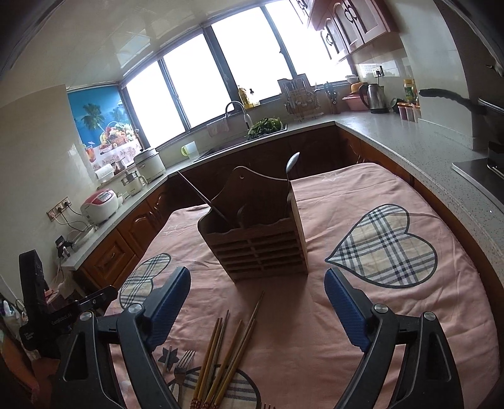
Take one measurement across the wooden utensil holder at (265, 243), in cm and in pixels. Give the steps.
Physical size ≈ 18.8 cm
Edge pixels: (244, 167), (256, 277)
Apparent size = √((256 − 244)² + (277 − 167)²) = 111 px
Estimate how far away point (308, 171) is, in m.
1.372
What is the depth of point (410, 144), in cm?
45.9
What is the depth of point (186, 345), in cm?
25.1
